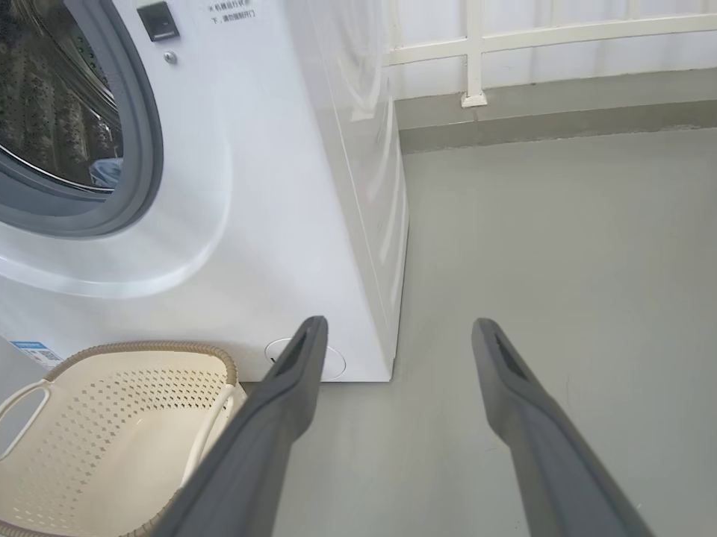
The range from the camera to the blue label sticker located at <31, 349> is 57.3 centimetres.
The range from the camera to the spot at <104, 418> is 53.3 centimetres.
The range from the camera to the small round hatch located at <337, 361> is 46.1 centimetres.
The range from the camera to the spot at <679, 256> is 54.6 centimetres.
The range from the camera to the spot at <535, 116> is 91.0 centimetres.
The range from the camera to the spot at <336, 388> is 51.8 centimetres.
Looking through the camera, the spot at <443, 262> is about 66.3 centimetres away.
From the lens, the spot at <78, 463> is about 49.5 centimetres away.
